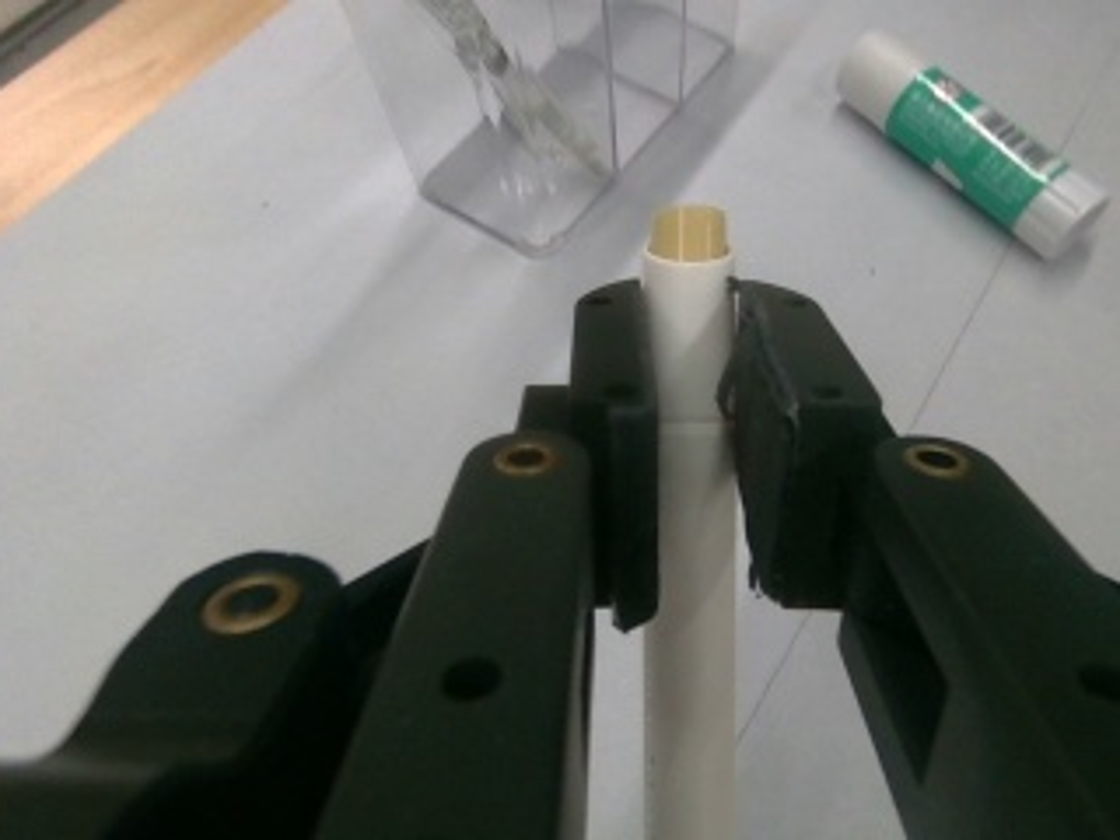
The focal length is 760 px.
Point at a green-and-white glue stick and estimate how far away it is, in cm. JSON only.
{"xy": [1041, 201], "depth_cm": 22.9}
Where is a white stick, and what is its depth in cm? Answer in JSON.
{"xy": [684, 260], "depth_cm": 10.7}
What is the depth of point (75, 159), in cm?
30.6
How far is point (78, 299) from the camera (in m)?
0.252
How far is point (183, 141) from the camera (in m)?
0.283
